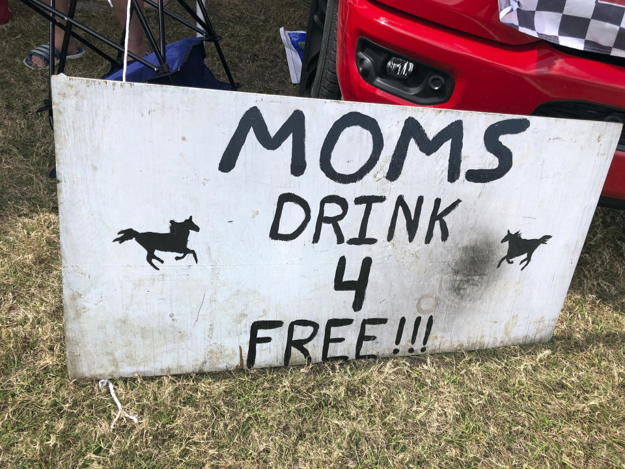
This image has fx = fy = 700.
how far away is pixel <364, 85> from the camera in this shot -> About 1.83 meters
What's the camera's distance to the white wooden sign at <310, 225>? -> About 1.59 meters
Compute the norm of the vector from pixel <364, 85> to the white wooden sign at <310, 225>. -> About 0.47 meters
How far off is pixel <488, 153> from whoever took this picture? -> About 1.61 meters
